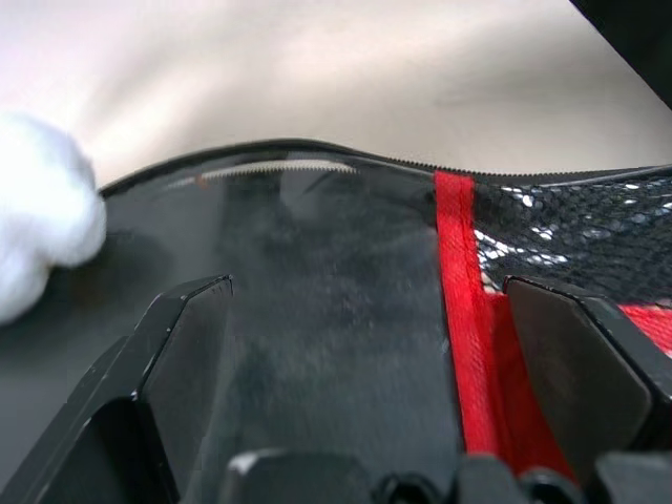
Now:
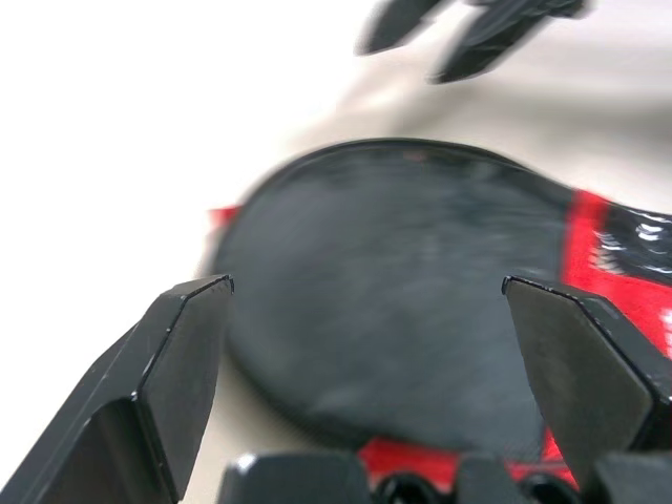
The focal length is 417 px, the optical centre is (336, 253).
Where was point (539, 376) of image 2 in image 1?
on the gripper
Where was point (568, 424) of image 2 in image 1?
on the gripper
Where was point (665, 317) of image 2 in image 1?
hidden
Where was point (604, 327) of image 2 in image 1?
on the gripper
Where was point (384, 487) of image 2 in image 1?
on the gripper
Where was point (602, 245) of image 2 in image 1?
[475, 263]
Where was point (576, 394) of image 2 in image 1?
on the gripper
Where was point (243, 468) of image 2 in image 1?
on the gripper
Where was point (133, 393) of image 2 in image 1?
on the gripper
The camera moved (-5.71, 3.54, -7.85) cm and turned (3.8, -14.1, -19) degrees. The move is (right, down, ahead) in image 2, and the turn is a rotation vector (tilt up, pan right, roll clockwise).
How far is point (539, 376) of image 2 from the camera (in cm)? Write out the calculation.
Match in image 1: it moves with the camera, so can't triangulate
Depth ≈ 8.8 cm
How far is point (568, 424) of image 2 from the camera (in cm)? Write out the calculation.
Match in image 1: it moves with the camera, so can't triangulate
Depth ≈ 7.7 cm
